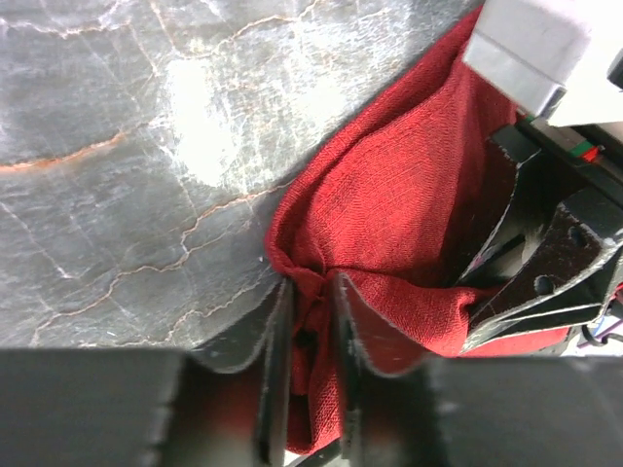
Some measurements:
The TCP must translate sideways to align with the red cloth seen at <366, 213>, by 2.2 centimeters right.
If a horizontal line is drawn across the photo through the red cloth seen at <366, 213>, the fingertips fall below it.
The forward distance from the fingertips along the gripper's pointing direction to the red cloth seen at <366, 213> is 2.7 centimeters.
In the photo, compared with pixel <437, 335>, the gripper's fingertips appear higher.
